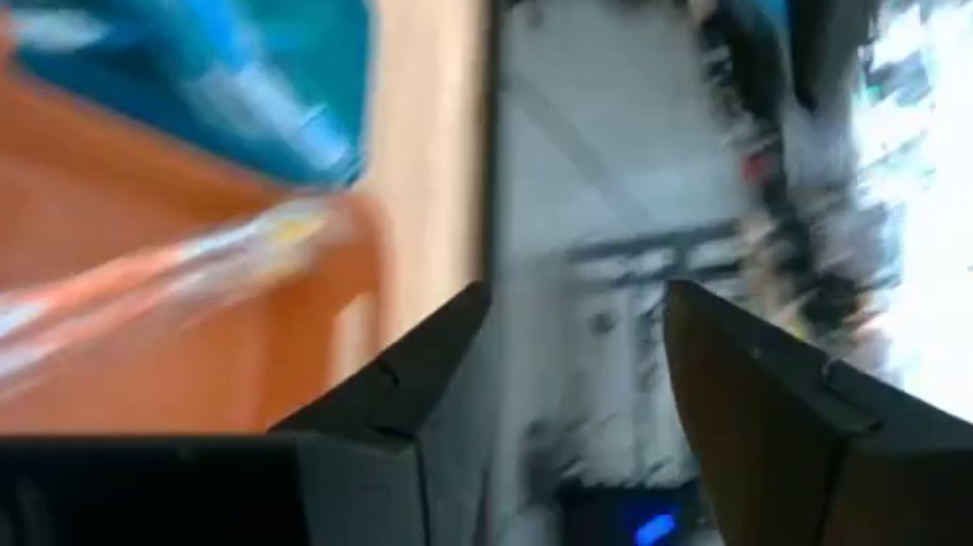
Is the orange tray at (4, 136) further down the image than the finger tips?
No.
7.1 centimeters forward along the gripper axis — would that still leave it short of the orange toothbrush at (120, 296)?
Yes
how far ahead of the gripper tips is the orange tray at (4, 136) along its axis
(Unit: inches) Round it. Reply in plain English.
The approach-axis offset between the TCP and the orange tray at (4, 136) is 5 inches.
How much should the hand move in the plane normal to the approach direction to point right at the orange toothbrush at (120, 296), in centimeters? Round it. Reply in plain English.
To center the orange toothbrush at (120, 296) on the tool axis, the gripper moves 16 centimeters to the left and 6 centimeters down.
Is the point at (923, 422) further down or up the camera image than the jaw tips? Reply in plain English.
In the camera image, the point at (923, 422) appears further down.
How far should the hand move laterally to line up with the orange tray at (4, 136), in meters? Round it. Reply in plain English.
With respect to the gripper tips, the lateral displacement of the orange tray at (4, 136) is 0.20 meters to the left.
